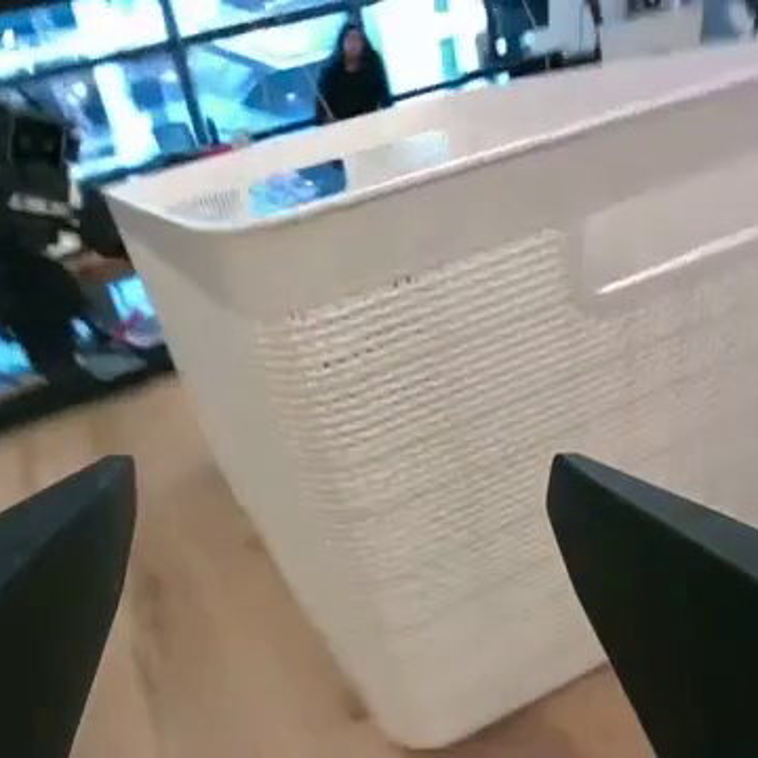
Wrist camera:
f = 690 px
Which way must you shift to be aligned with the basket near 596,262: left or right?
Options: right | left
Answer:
right
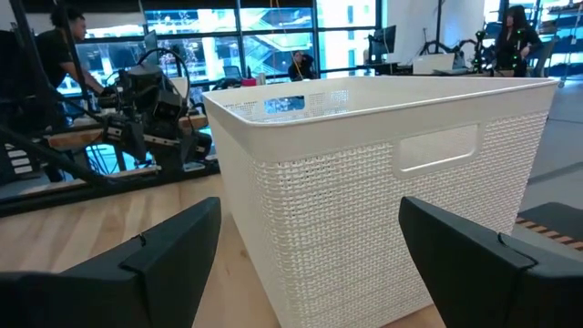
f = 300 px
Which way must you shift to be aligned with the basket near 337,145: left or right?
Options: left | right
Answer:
right
